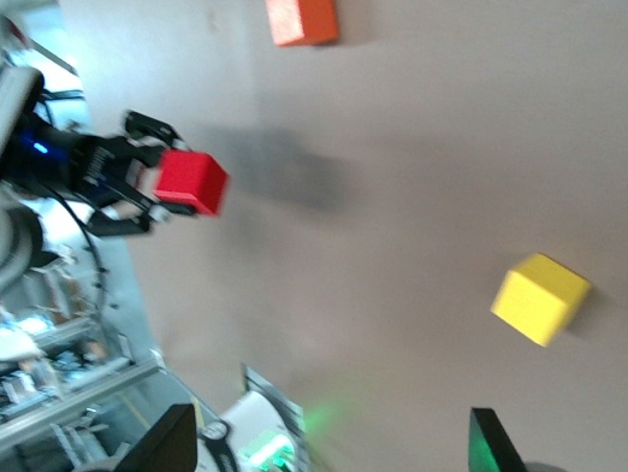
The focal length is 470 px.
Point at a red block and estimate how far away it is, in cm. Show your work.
Location: (193, 180)
Edge pixels: (160, 169), (224, 191)
Size in pixels = sqrt((224 - 160)^2 + (191 - 169)^2) = 68 px
Physical size ≈ 6.7 cm
Depth = focal length * physical size / size in pixels = 470 * 6.7 / 68 = 46.3 cm
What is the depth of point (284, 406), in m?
0.887
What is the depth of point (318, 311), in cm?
69.6
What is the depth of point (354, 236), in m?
0.582
